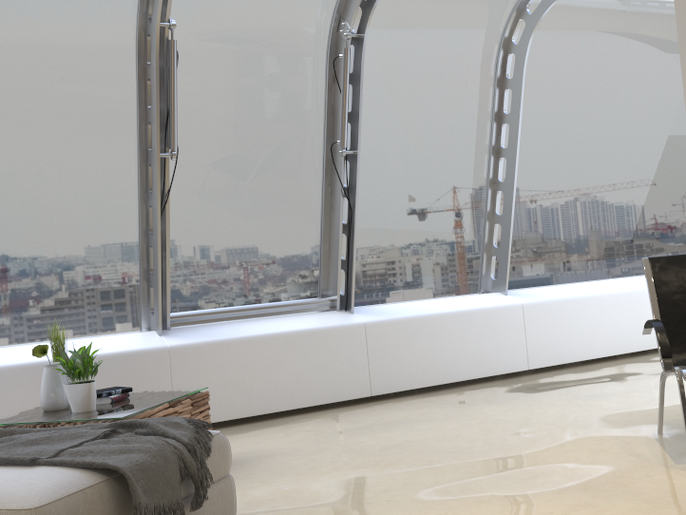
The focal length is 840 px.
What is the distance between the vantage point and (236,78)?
20.5 feet

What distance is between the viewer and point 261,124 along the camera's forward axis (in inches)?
252

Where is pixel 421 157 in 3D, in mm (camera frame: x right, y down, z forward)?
(663, -847, 7091)

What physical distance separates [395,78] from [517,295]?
2.21m

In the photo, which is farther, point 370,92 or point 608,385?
point 370,92

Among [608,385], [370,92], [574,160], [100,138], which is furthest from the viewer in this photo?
[574,160]

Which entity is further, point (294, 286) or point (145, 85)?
point (294, 286)

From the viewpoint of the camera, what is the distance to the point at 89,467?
9.34 feet

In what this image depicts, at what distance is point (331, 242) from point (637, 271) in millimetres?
3560

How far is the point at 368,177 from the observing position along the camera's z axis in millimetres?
6906

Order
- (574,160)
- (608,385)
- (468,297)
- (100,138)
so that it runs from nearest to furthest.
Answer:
(100,138) < (608,385) < (468,297) < (574,160)

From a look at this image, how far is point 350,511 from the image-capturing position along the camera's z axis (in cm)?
362

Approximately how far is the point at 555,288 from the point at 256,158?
3.10m

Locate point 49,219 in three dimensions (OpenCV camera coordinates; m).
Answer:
(-2.02, -0.26, 5.88)

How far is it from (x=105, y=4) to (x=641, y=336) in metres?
5.46

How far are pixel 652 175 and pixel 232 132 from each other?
4.41 metres

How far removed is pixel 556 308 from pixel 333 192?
2.30 meters

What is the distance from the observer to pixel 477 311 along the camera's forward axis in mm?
7044

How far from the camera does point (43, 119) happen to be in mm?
5714

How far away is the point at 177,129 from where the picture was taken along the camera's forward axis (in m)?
5.83

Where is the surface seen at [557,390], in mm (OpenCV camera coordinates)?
(1621, 1002, 6341)

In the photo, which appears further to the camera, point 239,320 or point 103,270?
point 239,320

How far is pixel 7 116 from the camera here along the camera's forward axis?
221 inches
